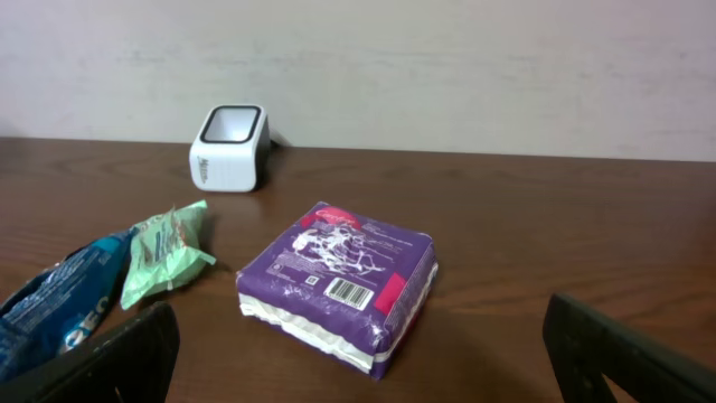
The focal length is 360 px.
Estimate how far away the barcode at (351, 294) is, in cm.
25.7
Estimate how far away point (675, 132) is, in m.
0.545
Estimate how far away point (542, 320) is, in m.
0.305
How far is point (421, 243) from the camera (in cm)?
31.7
